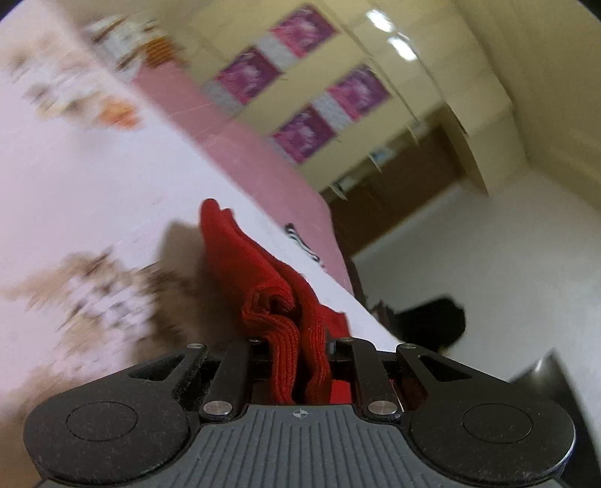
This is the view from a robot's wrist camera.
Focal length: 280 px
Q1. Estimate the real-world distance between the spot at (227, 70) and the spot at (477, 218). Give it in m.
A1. 3.03 m

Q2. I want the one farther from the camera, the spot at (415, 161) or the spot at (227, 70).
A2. the spot at (415, 161)

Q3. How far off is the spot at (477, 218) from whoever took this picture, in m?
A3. 2.77 m

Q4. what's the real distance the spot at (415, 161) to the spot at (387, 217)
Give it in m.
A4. 0.84 m

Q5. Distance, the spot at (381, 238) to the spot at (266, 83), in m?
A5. 2.52 m

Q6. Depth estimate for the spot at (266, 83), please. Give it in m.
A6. 2.10 m

